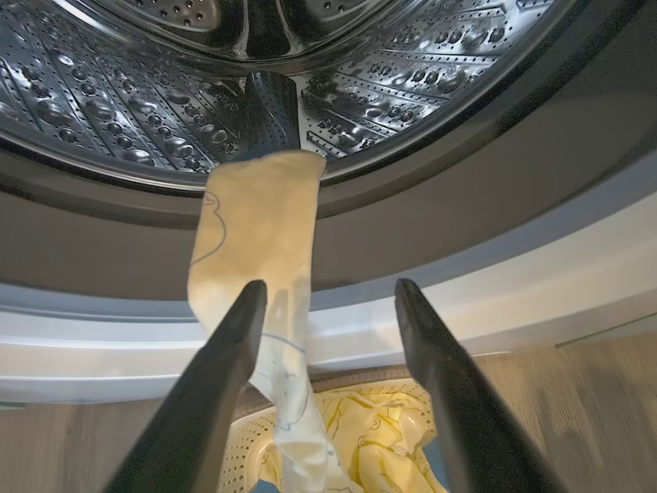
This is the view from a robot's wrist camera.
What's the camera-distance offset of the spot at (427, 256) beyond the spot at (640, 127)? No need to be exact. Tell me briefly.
Close to 0.06 m.
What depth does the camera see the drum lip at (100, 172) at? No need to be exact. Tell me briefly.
0.20 m, roughly.
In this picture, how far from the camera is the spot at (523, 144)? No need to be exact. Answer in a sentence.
I'd estimate 0.15 m.
